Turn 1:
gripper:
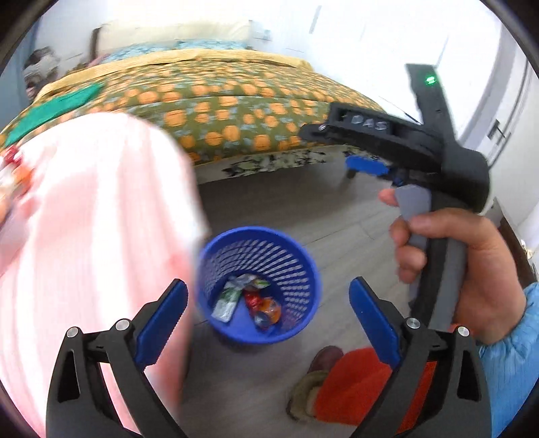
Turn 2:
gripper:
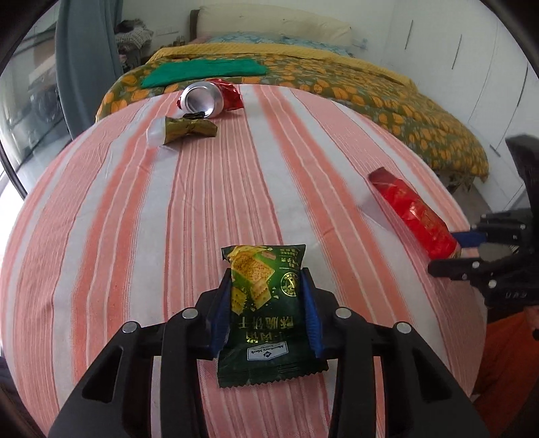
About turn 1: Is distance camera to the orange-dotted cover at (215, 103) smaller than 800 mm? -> yes
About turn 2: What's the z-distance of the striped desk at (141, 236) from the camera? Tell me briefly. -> Roughly 136 mm.
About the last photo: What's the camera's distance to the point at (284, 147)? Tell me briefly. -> Estimated at 224 mm.
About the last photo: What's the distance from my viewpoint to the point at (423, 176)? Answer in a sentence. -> Its depth is about 240 mm.
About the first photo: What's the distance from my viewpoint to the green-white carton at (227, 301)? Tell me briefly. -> Roughly 549 mm.
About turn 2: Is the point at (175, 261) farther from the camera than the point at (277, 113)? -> no
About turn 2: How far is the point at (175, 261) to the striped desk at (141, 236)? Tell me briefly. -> Straight line: 38 mm.
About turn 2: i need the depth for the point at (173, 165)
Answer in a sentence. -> That's 189 mm.
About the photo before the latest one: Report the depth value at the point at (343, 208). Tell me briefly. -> Looks like 986 mm.
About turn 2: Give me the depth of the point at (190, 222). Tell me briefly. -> 149 mm from the camera.
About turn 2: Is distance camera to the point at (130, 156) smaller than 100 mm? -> no
